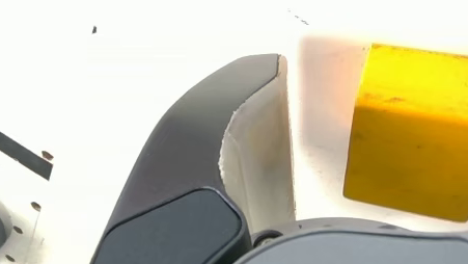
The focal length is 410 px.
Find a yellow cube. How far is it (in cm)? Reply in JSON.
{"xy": [428, 122], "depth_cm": 11.6}
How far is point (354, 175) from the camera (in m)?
0.13
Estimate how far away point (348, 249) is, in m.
0.06
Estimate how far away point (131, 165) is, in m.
0.23
